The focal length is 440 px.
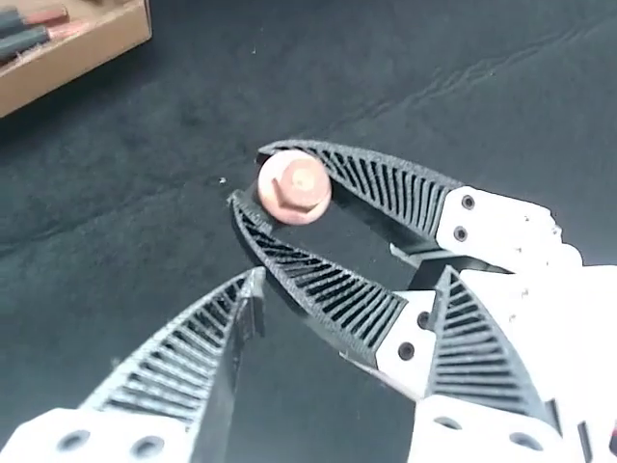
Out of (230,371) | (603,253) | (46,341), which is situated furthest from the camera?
(603,253)

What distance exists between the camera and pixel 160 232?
0.272 meters

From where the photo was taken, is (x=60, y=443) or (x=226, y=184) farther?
(x=226, y=184)

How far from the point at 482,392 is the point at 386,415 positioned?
22.6 cm

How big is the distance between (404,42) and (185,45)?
0.503 feet

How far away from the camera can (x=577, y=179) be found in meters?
0.330

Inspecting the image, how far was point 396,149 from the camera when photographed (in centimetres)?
30.7

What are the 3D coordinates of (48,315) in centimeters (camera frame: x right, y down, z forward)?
(-14.6, 5.3, 25.6)

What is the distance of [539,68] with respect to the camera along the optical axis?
33.4cm

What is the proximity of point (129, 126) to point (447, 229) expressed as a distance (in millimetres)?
215

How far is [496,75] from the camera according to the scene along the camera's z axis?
0.327 meters

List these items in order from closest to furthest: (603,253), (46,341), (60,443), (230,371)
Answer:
(60,443)
(230,371)
(46,341)
(603,253)

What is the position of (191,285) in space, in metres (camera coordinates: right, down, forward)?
(-0.067, 0.038, 0.272)

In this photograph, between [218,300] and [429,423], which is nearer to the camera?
[429,423]

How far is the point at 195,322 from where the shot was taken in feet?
0.316

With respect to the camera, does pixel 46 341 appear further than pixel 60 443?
Yes

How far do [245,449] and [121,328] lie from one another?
104 mm

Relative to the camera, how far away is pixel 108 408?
74 millimetres

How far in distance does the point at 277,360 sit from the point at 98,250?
0.128 m

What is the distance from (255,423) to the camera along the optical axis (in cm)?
27.1

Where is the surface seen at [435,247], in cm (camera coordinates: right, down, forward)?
(4.4, 0.7, 14.3)

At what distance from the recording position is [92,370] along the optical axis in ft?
0.842

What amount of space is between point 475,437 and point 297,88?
0.858 feet
